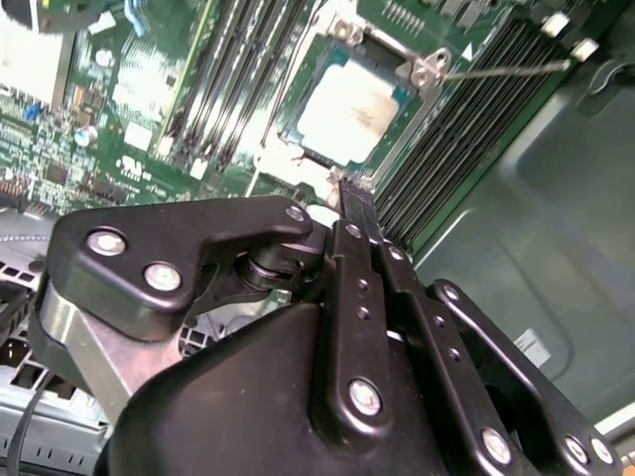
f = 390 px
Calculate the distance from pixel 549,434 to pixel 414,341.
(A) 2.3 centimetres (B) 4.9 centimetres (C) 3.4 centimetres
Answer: (C)
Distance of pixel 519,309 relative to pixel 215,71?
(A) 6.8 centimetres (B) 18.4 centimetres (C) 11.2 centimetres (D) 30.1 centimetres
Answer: (B)
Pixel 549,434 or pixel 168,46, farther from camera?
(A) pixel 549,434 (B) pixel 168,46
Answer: (B)
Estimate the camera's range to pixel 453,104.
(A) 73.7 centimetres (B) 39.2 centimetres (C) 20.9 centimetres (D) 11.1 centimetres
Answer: (C)
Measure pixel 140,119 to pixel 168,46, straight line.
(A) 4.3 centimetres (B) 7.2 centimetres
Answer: (A)
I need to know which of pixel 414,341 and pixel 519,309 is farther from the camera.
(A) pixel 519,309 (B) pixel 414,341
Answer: (A)
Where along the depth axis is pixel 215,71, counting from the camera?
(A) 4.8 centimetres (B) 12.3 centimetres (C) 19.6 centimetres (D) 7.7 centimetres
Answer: (C)
